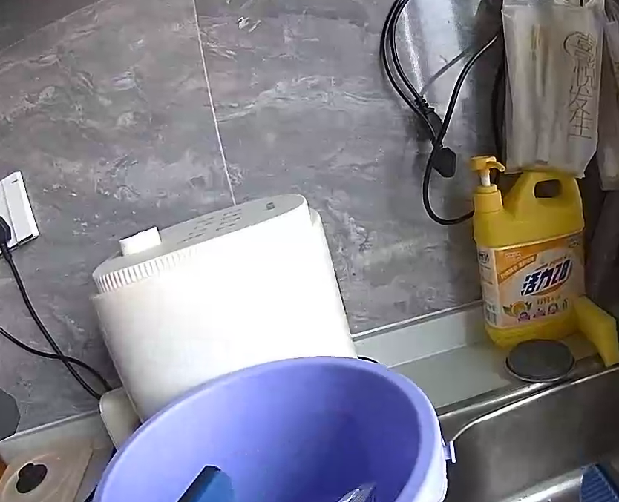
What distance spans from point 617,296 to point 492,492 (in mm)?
328

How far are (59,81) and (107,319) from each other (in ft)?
1.155

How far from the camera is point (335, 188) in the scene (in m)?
0.540

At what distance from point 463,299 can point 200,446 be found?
41.3cm

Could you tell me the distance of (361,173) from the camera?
21.18 inches

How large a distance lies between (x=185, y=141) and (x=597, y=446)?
62.6cm

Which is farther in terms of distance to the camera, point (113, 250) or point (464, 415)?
point (113, 250)

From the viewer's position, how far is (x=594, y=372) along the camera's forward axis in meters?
0.435

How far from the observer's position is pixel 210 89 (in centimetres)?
50.4

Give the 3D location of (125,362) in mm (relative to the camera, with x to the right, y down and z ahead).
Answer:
(-144, 78, 324)

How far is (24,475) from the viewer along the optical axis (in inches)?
18.40

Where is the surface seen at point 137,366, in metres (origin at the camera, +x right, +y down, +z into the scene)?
(-0.132, 0.080, 0.320)

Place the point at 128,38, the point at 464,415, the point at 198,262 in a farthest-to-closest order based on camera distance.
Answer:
the point at 128,38
the point at 464,415
the point at 198,262

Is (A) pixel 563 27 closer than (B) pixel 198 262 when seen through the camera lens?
No

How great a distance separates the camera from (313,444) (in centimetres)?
30.5

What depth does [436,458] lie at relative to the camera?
6.90 inches

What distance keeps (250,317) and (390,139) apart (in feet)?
1.017

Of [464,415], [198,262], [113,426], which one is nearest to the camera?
[198,262]

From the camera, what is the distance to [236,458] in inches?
11.87

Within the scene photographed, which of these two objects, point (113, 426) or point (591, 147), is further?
point (591, 147)

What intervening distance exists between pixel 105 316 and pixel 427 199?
0.368 m

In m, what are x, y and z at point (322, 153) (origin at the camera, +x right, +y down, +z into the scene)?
(0.012, -0.115, 0.530)

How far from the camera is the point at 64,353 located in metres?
0.552
